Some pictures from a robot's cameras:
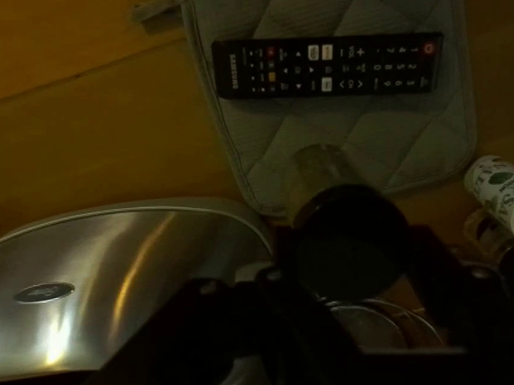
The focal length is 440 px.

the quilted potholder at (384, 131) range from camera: 36.6 cm
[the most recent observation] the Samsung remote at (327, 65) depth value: 33.1 cm
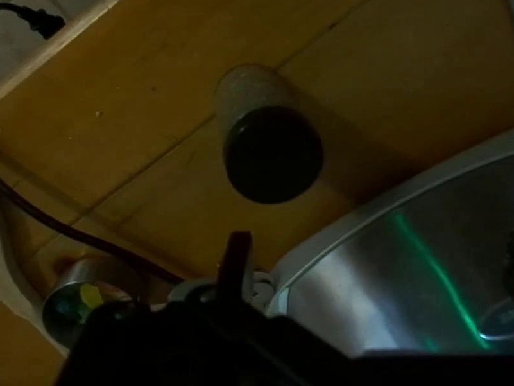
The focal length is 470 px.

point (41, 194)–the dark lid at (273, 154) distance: 16.9 cm
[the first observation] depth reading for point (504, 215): 31.1 cm
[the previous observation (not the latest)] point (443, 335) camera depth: 42.9 cm
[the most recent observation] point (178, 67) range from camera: 27.6 cm
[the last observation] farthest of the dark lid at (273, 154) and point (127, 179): Point (127, 179)
